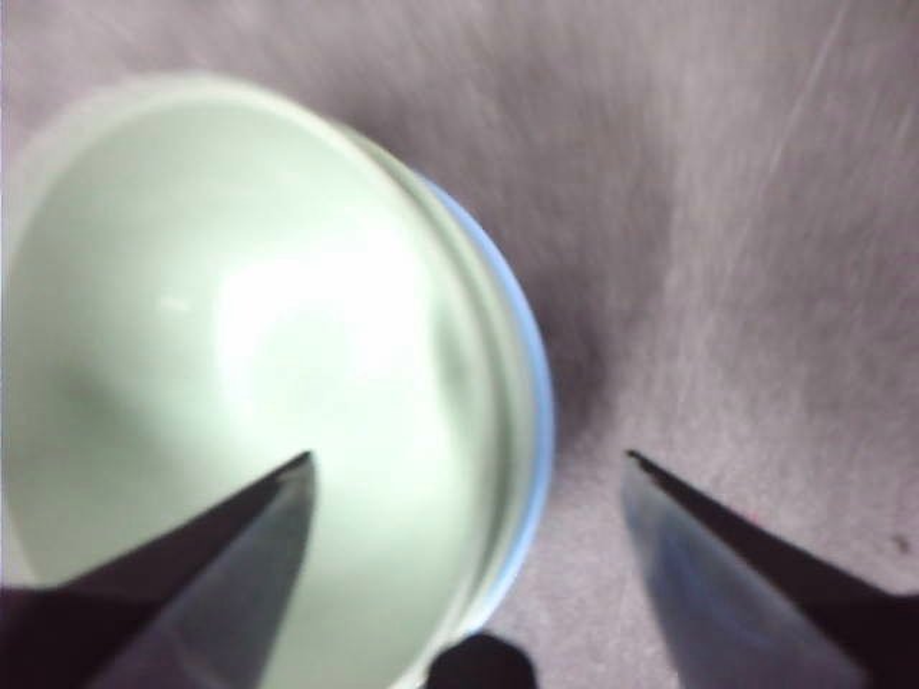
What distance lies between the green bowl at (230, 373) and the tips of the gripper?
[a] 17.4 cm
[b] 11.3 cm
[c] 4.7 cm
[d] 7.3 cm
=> [b] 11.3 cm
